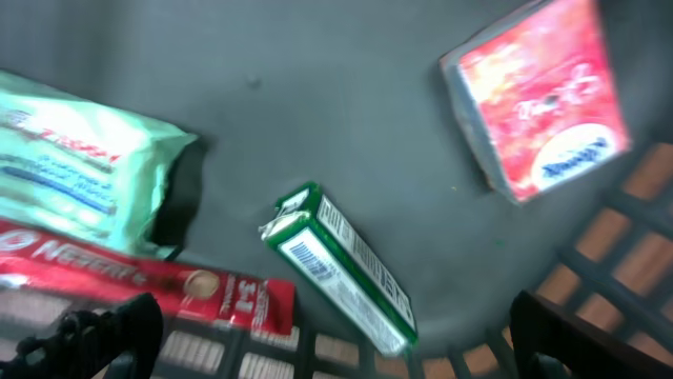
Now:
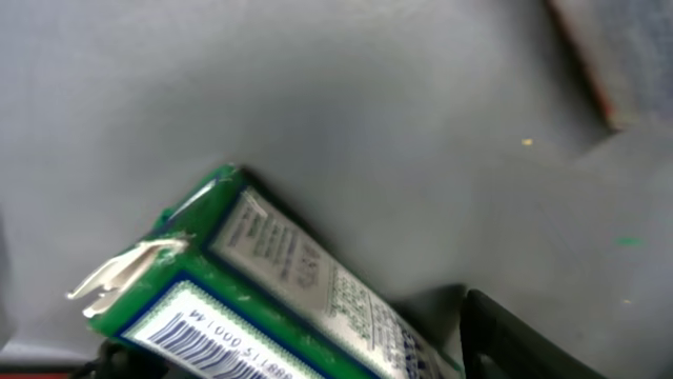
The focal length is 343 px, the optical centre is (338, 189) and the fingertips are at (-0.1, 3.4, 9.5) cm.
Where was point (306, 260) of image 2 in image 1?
[345, 227]
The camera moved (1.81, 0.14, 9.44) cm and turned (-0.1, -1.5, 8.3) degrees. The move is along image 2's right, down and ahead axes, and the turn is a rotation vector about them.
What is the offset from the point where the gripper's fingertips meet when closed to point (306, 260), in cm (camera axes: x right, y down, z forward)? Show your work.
Same point in image 1: (345, 227)
Lens distortion: small
Corrected for the turn = (345, 227) rotated by (0.1, 1.5, -8.3) degrees = (359, 224)
Parallax in x = 359 − 306 = 53 px
Pixels from centre = 359 − 338 = 21 px
Depth = (focal length × move right − pixels from centre × move ahead) / parallax = (343 × 1.81 − 21 × 9.44) / 53 = (620.83 − 198.24) / 53 = 422.59 / 53 = 8.0 cm
Right of the camera = (x − centre x) × depth / focal length = (306 − 338) × 8.0 / 343 = -0.7 cm
Down from the camera = (y − centre y) × depth / focal length = (260 − 189) × 8.0 / 343 = 1.7 cm
Offset = (right, down, depth) − fingertips = (-0.7, 1.7, 8.0) − (-0.1, 3.4, 9.5) = (-0.6, -1.7, -1.5) cm
Between the fingers? no
